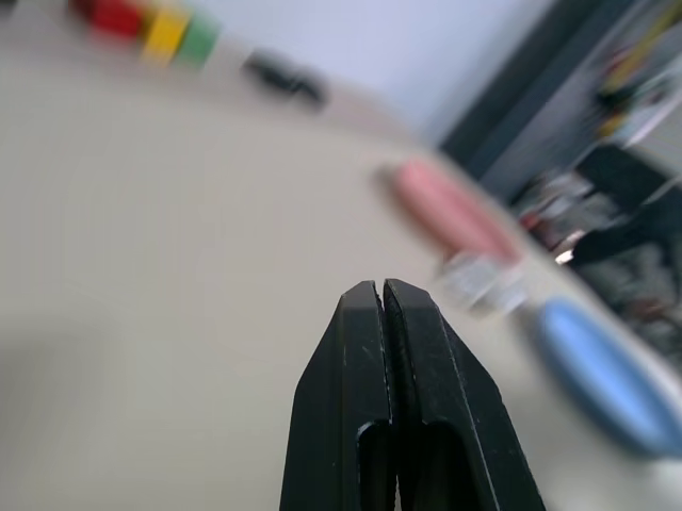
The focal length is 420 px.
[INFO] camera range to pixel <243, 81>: 516 mm
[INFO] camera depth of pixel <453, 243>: 453 mm
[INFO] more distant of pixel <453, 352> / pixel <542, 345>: pixel <542, 345>
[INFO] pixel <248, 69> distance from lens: 538 mm
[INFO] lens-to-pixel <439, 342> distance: 70 mm
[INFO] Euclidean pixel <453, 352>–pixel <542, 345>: 395 mm
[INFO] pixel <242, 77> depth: 528 mm
